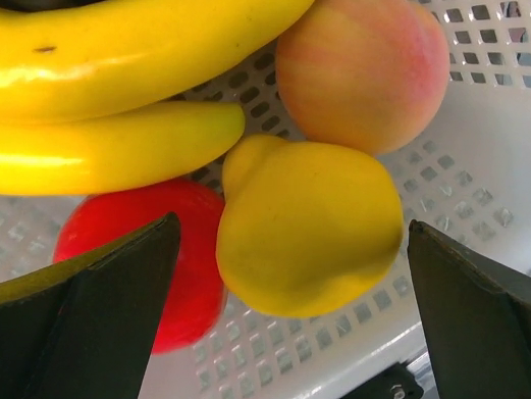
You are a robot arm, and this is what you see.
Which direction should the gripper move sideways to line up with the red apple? Left.
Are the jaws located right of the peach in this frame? No.
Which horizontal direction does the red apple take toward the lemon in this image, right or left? Right.
